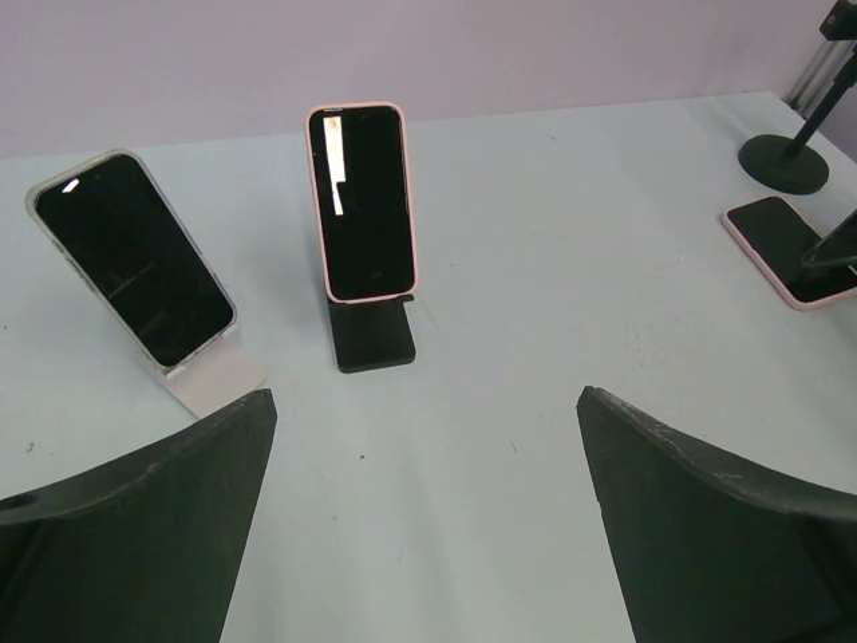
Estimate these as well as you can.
### With the picture turned half a revolution, where would the phone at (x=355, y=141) lie relative to the gripper, left or right?
Right

### If a tag for the gripper must sit beside it facing away from the phone, should it go on the gripper's left or right side?
Right

